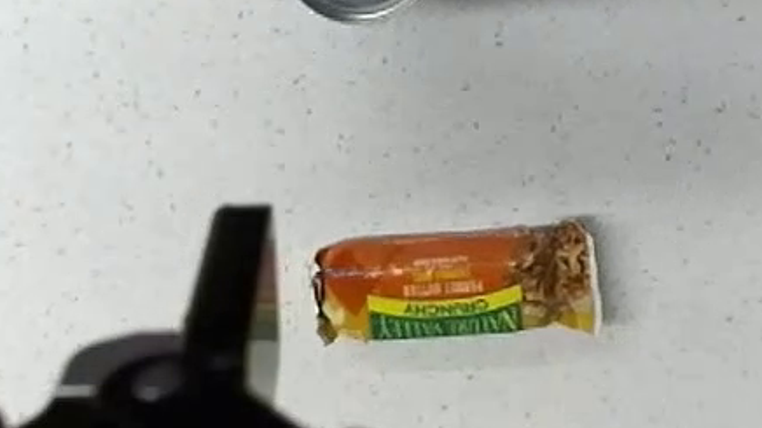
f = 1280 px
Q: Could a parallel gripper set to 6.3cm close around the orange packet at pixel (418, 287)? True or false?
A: True
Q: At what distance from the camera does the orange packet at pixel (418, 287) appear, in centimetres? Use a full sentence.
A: The range from the camera to the orange packet at pixel (418, 287) is 54.6cm.
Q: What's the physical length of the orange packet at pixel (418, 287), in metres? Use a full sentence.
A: The span of the orange packet at pixel (418, 287) along its longest direction is 0.121m.
